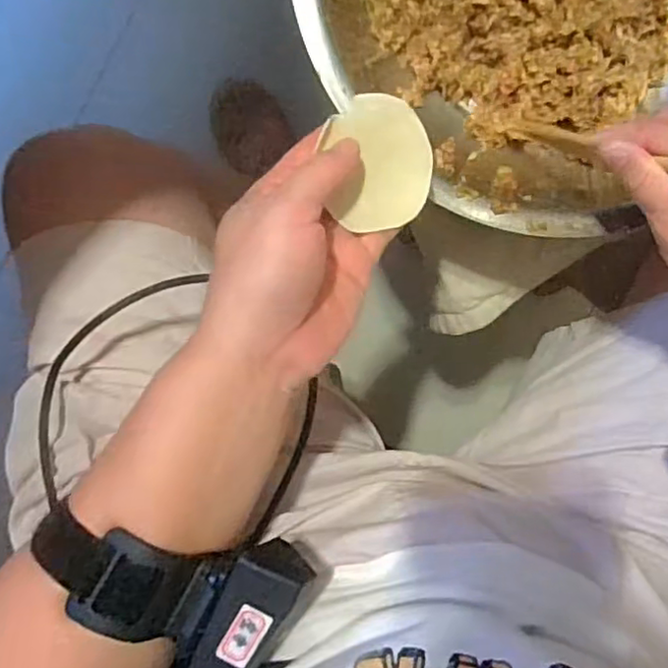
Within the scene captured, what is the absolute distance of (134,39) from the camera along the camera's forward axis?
945 mm

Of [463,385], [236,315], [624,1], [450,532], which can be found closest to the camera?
[236,315]

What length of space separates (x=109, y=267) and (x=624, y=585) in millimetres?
379

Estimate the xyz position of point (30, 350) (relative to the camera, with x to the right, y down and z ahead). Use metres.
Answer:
(-0.191, 0.007, 0.448)

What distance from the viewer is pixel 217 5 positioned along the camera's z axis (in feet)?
3.051

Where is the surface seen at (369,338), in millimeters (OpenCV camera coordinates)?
(59, 3, 949)

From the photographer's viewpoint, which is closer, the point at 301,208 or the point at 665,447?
the point at 301,208

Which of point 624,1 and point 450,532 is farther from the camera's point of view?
point 624,1

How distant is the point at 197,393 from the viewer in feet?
0.917

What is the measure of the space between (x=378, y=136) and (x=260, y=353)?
0.424ft

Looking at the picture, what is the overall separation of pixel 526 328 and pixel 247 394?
0.687 meters

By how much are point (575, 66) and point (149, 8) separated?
2.443ft

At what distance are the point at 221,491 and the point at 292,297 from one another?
3.47 inches

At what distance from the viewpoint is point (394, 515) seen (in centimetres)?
36.5

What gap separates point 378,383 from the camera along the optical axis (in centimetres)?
96.4

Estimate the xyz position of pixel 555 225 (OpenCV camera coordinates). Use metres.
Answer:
(0.143, -0.071, 0.379)

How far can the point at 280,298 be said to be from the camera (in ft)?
0.918

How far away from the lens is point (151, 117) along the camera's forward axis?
0.962m

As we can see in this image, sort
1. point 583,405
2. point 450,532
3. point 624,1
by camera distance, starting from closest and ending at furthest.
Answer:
point 450,532, point 624,1, point 583,405

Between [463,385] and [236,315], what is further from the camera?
[463,385]

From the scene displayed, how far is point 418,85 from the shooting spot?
0.459m

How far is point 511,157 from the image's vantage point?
0.462 m

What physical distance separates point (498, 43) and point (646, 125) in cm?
16.3
